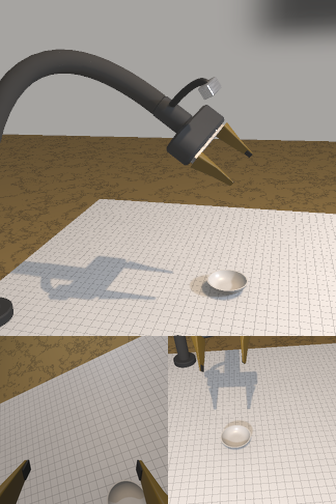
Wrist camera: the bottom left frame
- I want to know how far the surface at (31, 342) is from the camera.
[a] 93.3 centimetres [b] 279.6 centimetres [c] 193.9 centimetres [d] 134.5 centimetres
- [c]
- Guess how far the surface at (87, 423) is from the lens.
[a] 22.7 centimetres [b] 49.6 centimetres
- [b]
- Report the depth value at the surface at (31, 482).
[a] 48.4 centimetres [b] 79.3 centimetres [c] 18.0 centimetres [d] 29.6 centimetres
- [a]
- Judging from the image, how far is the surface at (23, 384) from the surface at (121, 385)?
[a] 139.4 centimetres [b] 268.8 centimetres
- [a]
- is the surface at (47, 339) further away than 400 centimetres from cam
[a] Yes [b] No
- [b]
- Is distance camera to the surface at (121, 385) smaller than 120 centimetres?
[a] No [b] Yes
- [b]
